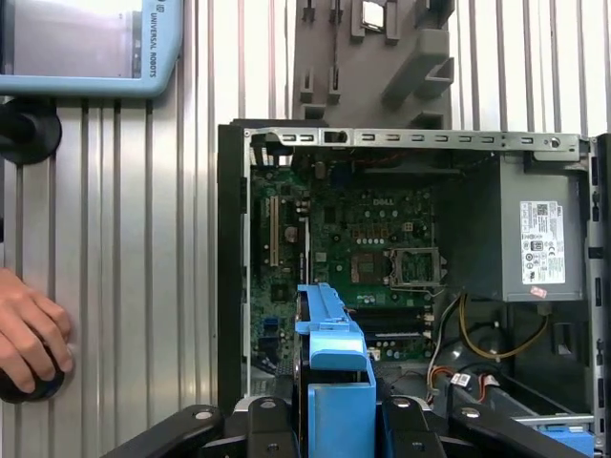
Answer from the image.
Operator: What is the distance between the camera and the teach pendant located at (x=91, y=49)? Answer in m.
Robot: Roughly 0.454 meters
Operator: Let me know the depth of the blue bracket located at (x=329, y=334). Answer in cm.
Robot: Roughly 13.4 centimeters
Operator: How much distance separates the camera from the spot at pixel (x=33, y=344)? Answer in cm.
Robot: Roughly 40.6 centimeters
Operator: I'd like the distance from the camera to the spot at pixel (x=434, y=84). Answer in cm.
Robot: Roughly 47.7 centimeters
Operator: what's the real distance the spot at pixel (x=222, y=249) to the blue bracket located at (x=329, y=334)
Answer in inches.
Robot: Roughly 7.7 inches
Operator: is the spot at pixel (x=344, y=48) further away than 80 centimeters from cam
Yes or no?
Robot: No
